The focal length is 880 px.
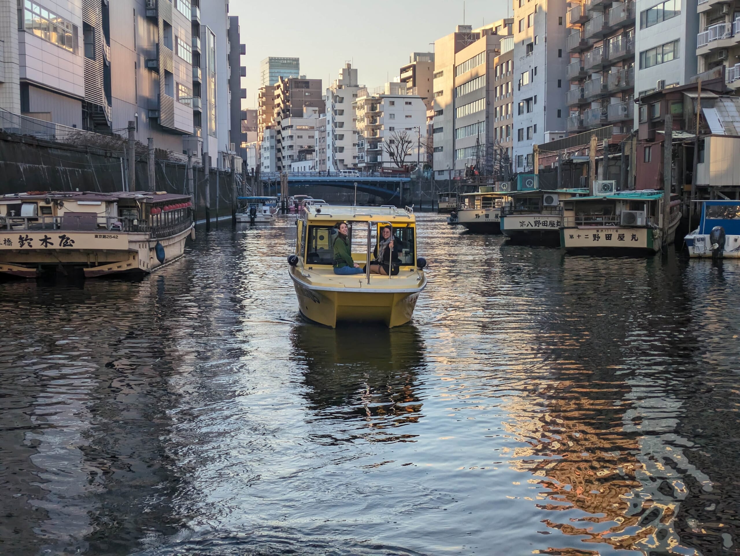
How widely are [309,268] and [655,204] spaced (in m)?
25.9

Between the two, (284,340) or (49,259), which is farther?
(49,259)

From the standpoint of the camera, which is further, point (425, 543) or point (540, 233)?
point (540, 233)

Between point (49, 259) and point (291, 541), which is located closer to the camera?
point (291, 541)

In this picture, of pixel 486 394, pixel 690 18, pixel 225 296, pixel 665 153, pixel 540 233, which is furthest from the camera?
pixel 690 18

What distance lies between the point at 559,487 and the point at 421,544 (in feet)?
6.99

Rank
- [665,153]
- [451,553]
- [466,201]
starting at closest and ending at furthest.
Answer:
[451,553] < [665,153] < [466,201]

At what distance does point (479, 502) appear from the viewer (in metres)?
8.78

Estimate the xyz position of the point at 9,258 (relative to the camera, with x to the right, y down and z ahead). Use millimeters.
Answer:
(-10977, -602, 26625)

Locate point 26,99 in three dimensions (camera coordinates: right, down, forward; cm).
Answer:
(-1775, -924, 4522)

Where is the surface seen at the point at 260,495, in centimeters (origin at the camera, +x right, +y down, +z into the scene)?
(-112, 221, 889)

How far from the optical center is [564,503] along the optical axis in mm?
8742

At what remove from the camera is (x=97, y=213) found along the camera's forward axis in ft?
95.0

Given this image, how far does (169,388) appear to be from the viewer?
45.4 ft

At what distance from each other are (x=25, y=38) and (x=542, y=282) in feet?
96.9

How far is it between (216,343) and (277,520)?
10.2m

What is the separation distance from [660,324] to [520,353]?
5366 mm

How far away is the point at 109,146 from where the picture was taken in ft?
169

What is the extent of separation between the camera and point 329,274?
19.0m

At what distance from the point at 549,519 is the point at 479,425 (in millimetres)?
3346

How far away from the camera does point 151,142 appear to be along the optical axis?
169 feet

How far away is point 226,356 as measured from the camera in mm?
16562

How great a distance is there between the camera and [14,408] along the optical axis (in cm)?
1244
